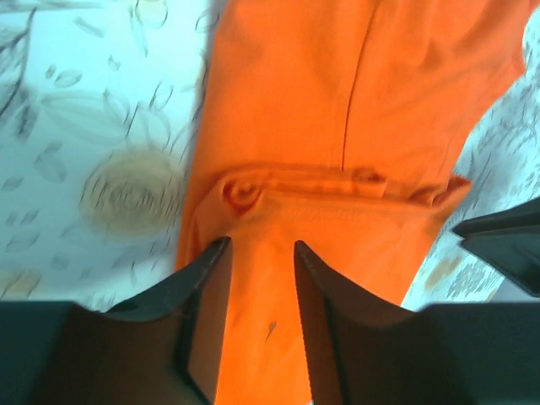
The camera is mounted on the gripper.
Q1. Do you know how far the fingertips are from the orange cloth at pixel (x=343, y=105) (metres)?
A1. 0.077 m

